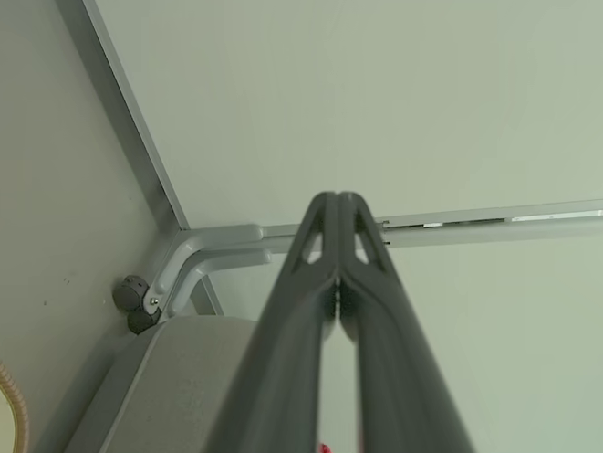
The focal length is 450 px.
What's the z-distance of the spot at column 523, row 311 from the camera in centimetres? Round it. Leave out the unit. 100
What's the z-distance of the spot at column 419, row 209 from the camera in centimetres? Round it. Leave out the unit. 86
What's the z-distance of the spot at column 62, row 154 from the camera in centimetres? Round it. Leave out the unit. 72
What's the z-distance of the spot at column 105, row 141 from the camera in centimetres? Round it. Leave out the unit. 83
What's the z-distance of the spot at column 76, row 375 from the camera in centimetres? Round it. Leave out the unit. 74
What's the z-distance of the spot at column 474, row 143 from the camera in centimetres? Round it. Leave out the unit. 76
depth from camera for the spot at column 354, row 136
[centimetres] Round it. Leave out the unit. 78
